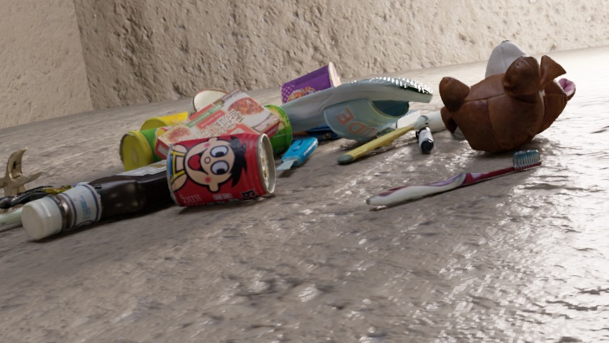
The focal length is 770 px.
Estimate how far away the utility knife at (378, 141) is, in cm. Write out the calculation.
Edge pixels: (337, 160), (429, 120)
Actual span across the view ≈ 12.5 cm
Span in pixels = √((429 - 337)² + (160 - 120)²) = 100 px
Depth = focal length · actual span / span in pixels = 770 · 12.5 / 100 = 96.2 cm
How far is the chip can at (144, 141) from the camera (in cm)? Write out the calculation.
Edge pixels: (119, 146), (291, 127)
Actual span across the view ≈ 22.1 cm
Span in pixels = √((291 - 119)² + (146 - 127)²) = 173 px
Depth = focal length · actual span / span in pixels = 770 · 22.1 / 173 = 98.4 cm
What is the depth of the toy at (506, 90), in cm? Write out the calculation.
Edge pixels: (450, 132), (560, 65)
Actual span across the view ≈ 14.6 cm
Span in pixels = √((560 - 450)² + (132 - 65)²) = 129 px
Depth = focal length · actual span / span in pixels = 770 · 14.6 / 129 = 87.1 cm
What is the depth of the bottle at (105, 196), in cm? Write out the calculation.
Edge pixels: (21, 221), (168, 182)
Actual span across the view ≈ 15.3 cm
Span in pixels = √((168 - 21)² + (221 - 182)²) = 152 px
Depth = focal length · actual span / span in pixels = 770 · 15.3 / 152 = 77.5 cm
